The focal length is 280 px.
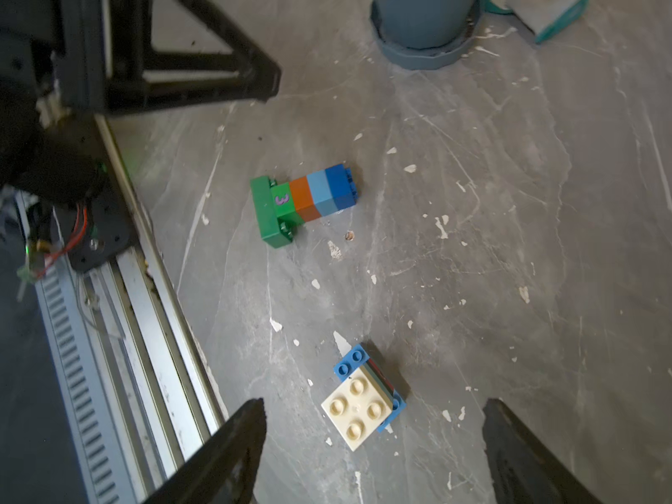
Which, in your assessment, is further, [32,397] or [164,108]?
[32,397]

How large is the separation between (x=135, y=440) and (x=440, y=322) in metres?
0.30

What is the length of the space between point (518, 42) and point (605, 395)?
1.211 ft

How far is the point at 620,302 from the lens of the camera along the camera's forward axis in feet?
0.78

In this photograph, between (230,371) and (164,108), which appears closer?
(164,108)

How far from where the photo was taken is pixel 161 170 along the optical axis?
36.5cm

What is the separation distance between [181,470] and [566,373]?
299mm

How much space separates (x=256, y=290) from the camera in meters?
0.31

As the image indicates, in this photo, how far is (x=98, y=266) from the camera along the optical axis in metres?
0.34

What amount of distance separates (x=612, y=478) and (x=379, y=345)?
218 millimetres

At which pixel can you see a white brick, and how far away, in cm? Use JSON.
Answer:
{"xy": [358, 408], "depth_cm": 17.1}

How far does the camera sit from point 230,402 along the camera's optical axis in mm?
283

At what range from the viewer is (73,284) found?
1.133ft

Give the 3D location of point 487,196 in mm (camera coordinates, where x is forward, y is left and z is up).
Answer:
(284, -161, 55)

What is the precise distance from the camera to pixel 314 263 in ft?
0.99

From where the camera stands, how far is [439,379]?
252 millimetres

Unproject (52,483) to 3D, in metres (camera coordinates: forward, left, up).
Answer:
(0.293, 0.258, -0.198)

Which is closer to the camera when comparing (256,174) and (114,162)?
(256,174)
